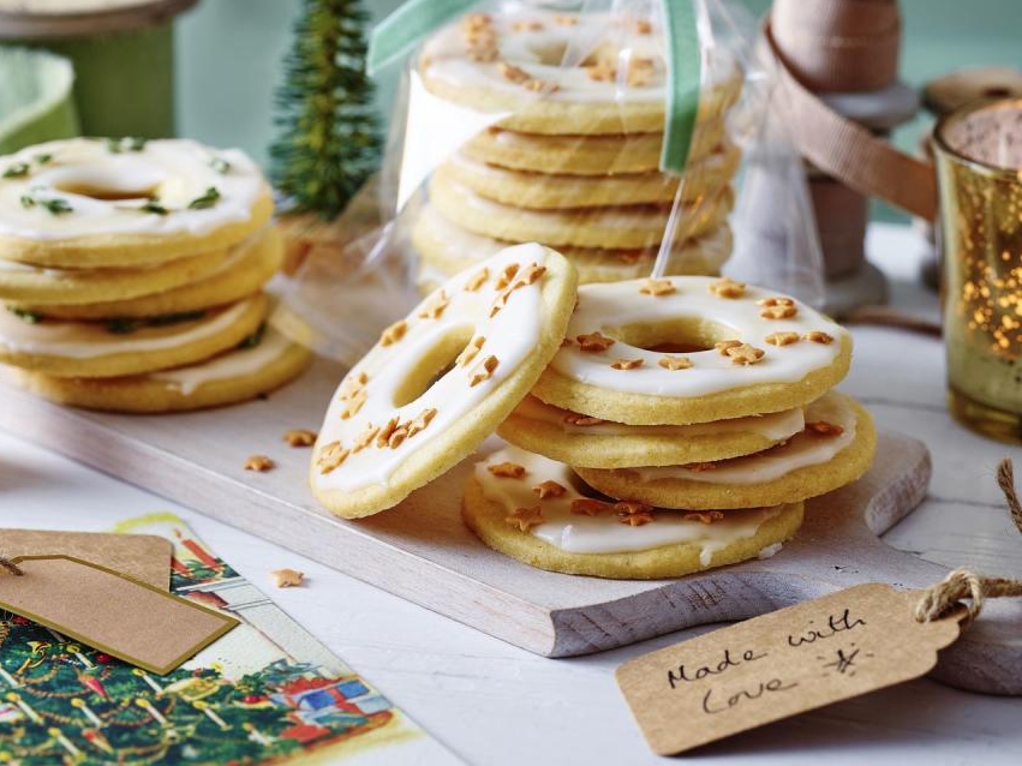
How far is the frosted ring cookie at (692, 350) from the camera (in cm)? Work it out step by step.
Edge pixels: (553, 356), (852, 354)
True span ≈ 6.5 cm
Span in the image = √((852 - 553)² + (356 - 354)²) = 299 px
Focal length ≈ 3140 px
Depth = focal length · true span / span in the image = 3140 · 6.5 / 299 = 68.3 cm
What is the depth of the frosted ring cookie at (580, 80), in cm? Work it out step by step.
Edge pixels: (417, 61), (740, 90)
True span ≈ 7.9 cm
Span in the image = √((740 - 417)² + (90 - 61)²) = 324 px
Depth = focal length · true span / span in the image = 3140 · 7.9 / 324 = 76.6 cm
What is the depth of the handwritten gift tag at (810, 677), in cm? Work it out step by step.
Edge pixels: (634, 719), (958, 617)
True span ≈ 7.0 cm
Span in the image = √((958 - 634)² + (719 - 617)²) = 340 px
Depth = focal length · true span / span in the image = 3140 · 7.0 / 340 = 64.6 cm
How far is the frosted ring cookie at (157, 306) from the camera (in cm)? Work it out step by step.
Edge pixels: (35, 314), (283, 230)
True span ≈ 6.3 cm
Span in the image = √((283 - 35)² + (314 - 230)²) = 262 px
Depth = focal length · true span / span in the image = 3140 · 6.3 / 262 = 75.5 cm
